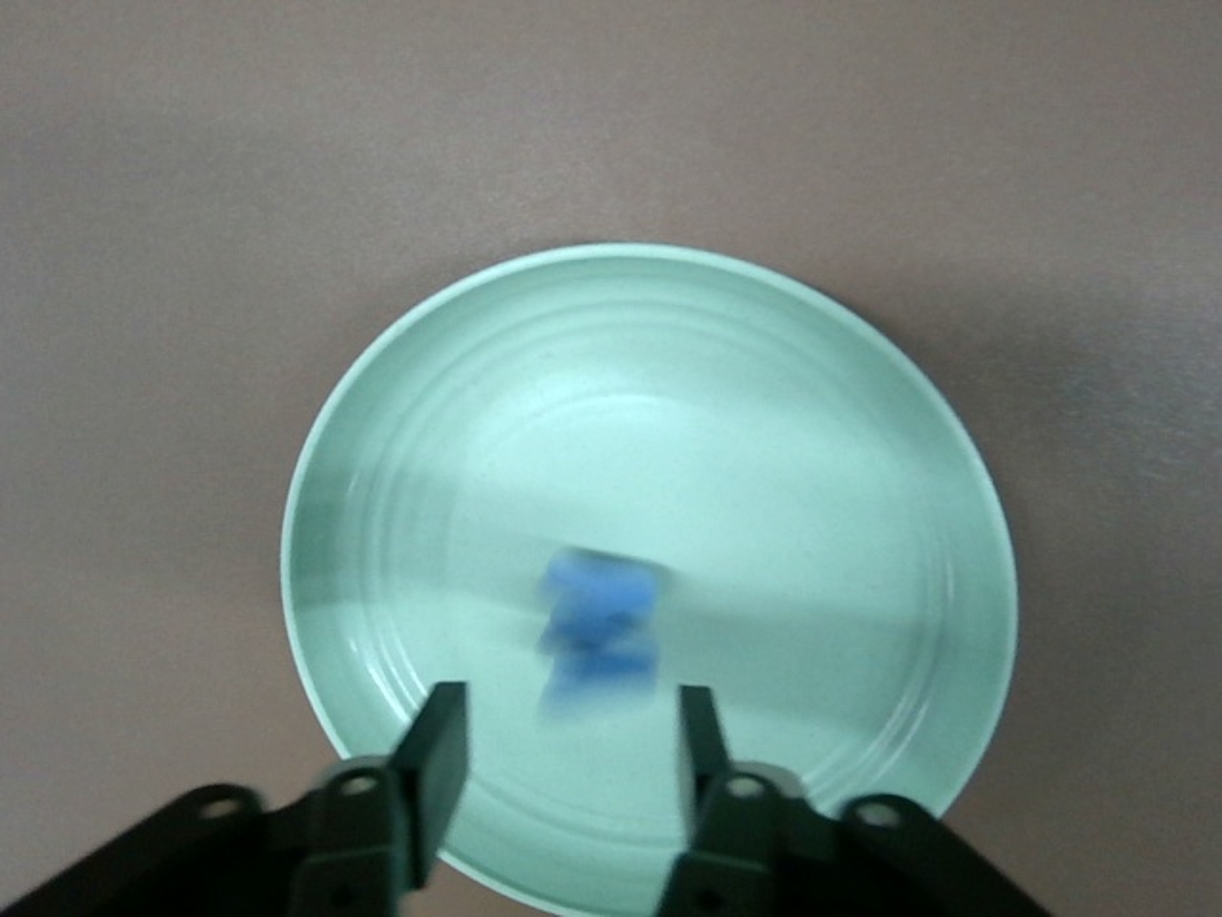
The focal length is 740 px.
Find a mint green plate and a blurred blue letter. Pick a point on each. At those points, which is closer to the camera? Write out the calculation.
Mint green plate: at (802, 438), depth ≈ 19.9 cm
Blurred blue letter: at (604, 623), depth ≈ 22.0 cm
Comparison: 19.9 < 22.0
Closer to the camera: mint green plate
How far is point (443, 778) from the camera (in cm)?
14.4
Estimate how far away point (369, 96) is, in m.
0.203
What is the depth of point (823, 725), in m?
0.217
